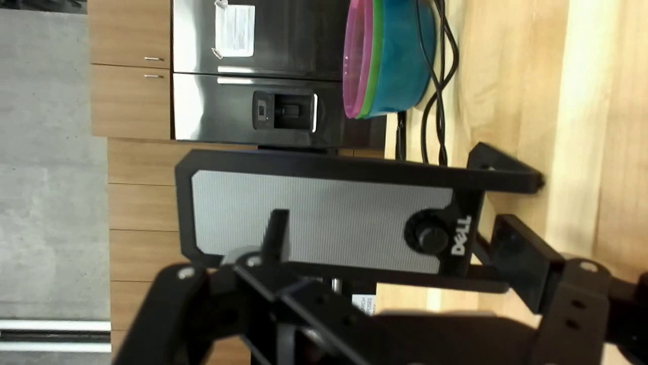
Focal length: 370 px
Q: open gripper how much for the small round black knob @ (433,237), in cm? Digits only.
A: 1.6
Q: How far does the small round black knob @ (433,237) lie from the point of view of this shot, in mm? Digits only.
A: 174
